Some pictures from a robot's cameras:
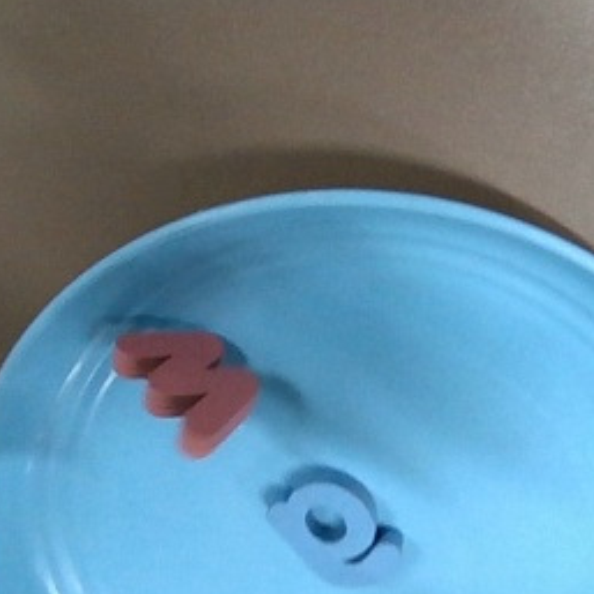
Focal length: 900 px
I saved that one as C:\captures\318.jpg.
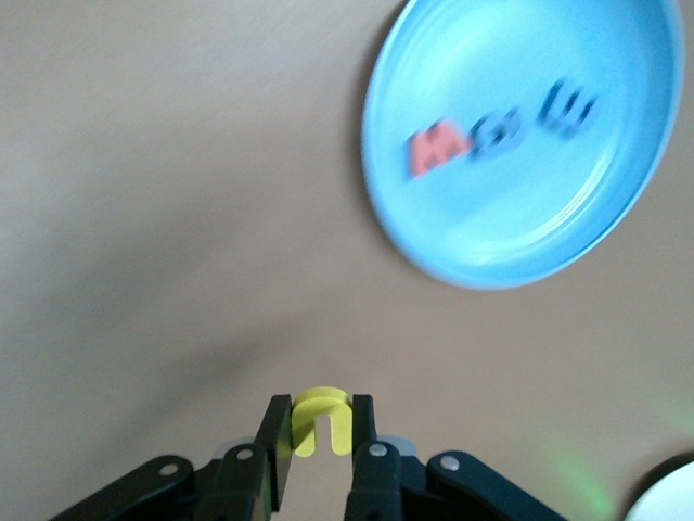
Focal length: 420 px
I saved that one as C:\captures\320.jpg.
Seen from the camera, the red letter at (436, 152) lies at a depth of 24 centimetres.
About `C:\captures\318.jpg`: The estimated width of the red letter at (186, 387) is 3 centimetres.
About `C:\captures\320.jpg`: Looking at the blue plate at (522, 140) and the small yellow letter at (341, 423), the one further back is the blue plate.
